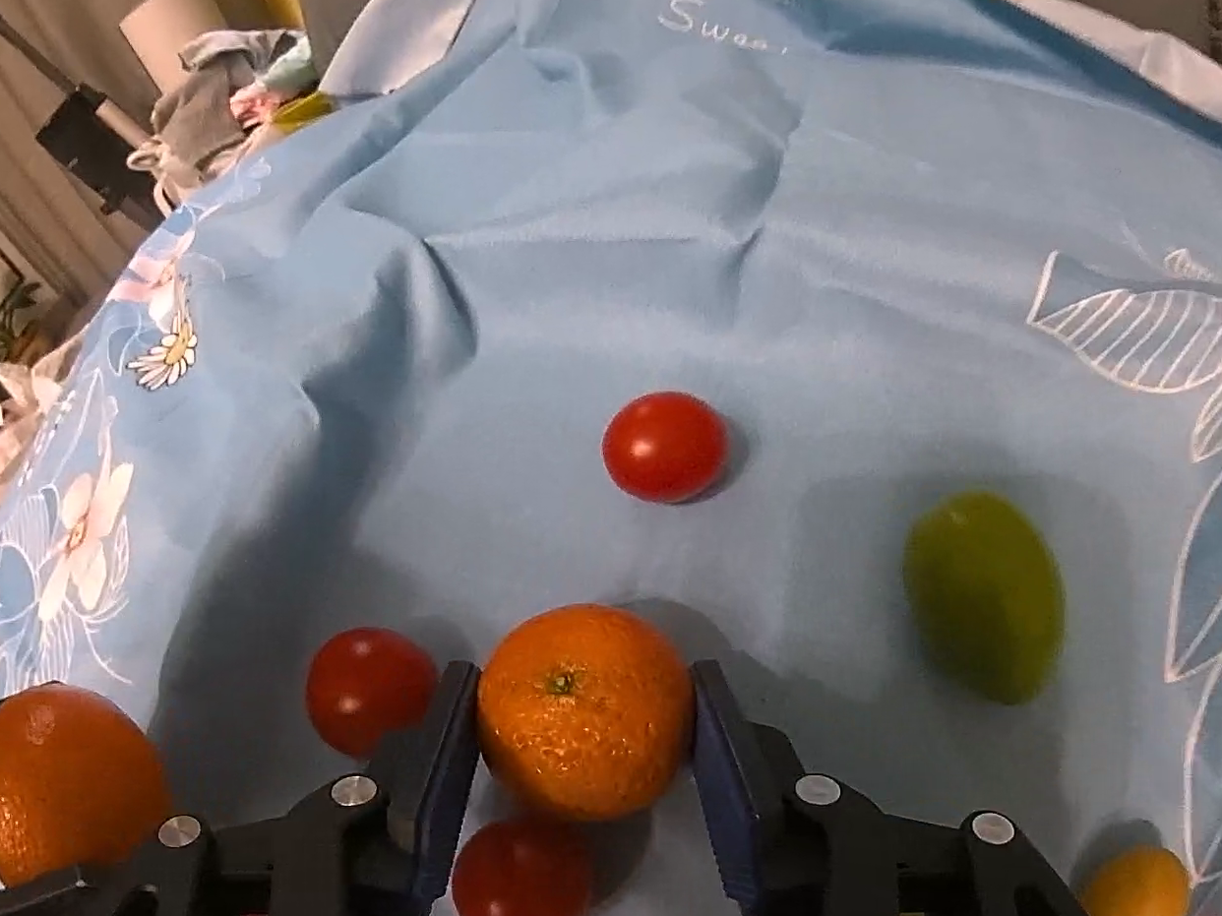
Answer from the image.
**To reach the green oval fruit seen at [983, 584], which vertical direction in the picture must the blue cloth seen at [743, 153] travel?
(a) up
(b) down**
b

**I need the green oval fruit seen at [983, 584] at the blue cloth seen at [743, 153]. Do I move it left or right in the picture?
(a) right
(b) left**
b

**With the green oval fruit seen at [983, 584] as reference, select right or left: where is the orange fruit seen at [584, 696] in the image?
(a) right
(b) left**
b

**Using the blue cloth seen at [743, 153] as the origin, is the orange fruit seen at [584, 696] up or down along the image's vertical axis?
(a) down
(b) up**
a

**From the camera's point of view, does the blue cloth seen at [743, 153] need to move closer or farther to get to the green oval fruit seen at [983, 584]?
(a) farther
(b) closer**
b

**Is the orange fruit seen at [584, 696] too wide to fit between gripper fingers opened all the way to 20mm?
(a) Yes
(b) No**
a

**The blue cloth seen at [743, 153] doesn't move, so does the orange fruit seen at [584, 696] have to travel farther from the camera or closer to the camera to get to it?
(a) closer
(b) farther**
b

